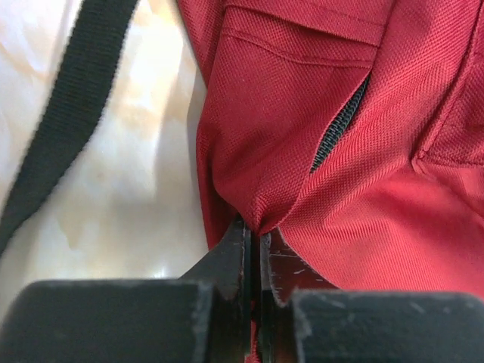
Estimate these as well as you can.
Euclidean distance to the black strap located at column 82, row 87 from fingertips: 0.088 m
